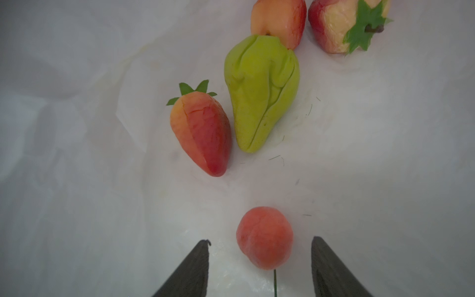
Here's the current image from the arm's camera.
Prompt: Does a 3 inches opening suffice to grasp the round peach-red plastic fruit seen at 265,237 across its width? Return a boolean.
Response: True

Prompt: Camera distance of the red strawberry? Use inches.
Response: The depth is 5.3 inches.

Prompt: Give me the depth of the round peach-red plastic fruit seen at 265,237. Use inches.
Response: The depth is 4.5 inches.

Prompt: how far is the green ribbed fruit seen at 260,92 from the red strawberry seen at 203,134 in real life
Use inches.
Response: Somewhere around 2.2 inches.

